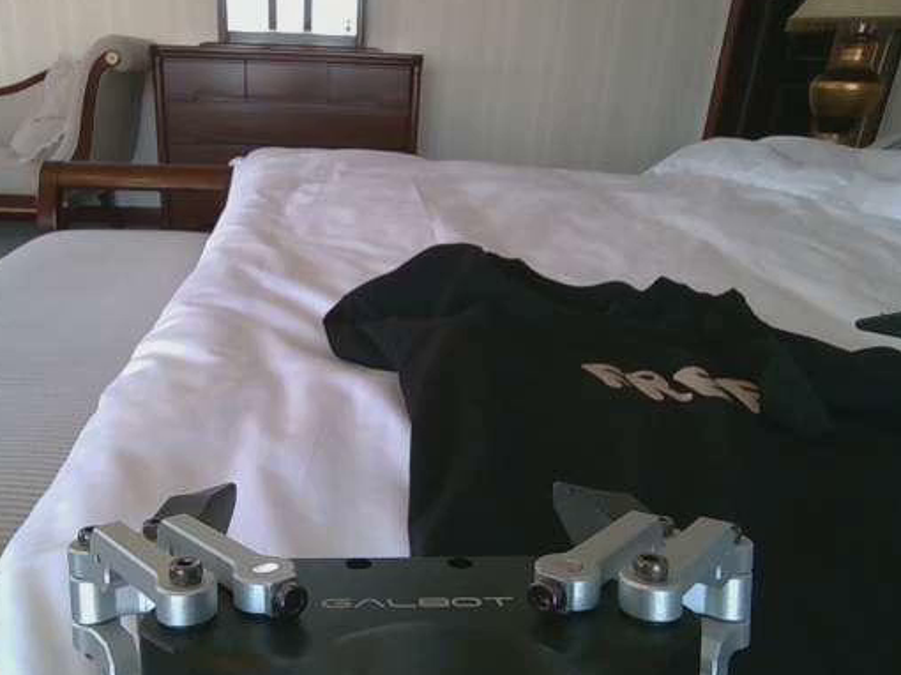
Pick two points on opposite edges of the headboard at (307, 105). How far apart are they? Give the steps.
Real span ≈ 113.2 cm
Opposite edges: (156, 105), (417, 105)
Span in the image = 417 − 156 = 261 px
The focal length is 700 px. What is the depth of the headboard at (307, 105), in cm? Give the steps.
Depth = focal length × real span ÷ span in the image = 700 × 113.2 ÷ 261 = 303.6 cm
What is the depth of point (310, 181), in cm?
130.1
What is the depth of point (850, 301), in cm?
74.5
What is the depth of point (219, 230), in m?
1.011
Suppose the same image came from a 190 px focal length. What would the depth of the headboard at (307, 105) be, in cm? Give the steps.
Depth = focal length × real span ÷ span in the image = 190 × 113.2 ÷ 261 = 82.4 cm
